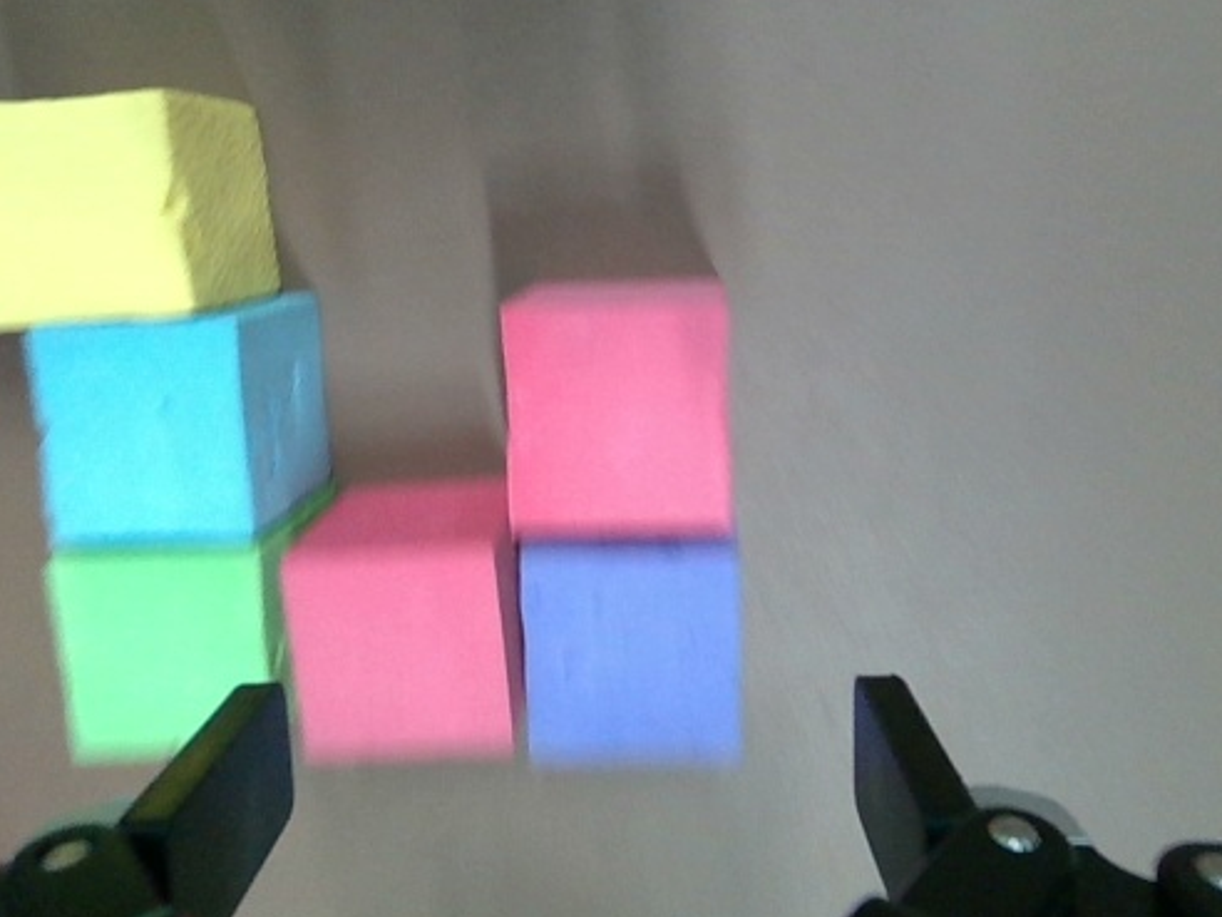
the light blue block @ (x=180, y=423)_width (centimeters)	7.8
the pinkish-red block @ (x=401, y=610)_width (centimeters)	6.3
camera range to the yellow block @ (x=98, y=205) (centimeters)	24.8
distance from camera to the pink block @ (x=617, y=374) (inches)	9.9
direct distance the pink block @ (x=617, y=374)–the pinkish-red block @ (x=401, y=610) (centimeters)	8.8
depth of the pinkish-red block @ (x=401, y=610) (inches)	10.3
